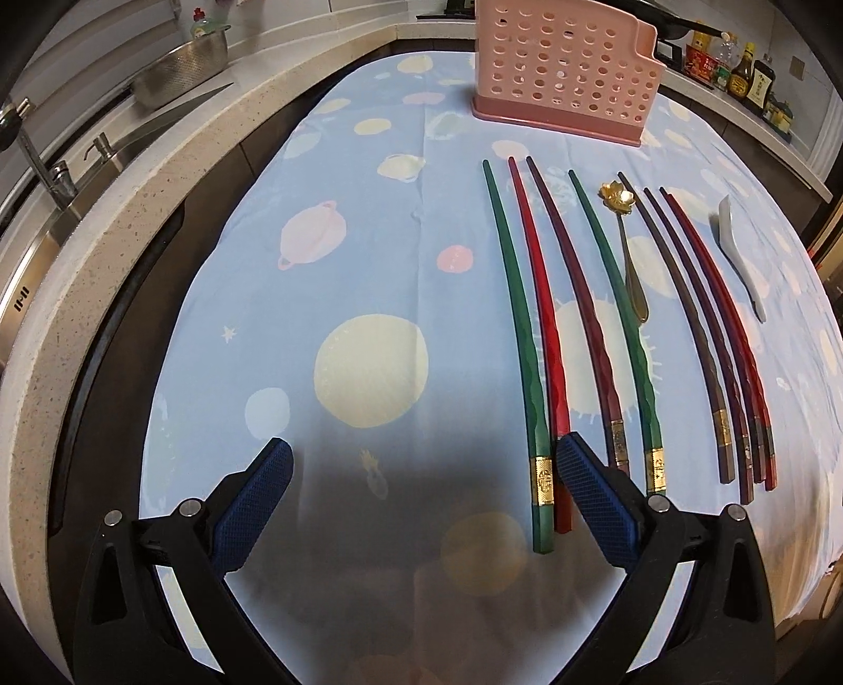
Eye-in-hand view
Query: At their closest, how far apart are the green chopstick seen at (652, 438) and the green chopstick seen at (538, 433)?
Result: approx. 4.0 cm
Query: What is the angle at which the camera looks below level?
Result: approx. 63°
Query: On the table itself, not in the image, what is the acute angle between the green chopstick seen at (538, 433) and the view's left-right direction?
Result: approx. 88°
